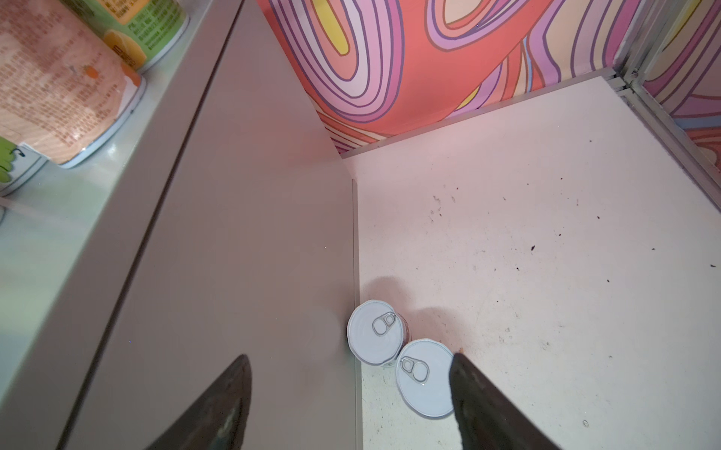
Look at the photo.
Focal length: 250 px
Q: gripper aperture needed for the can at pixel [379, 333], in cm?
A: 7.4 cm
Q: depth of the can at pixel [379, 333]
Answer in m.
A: 0.323 m
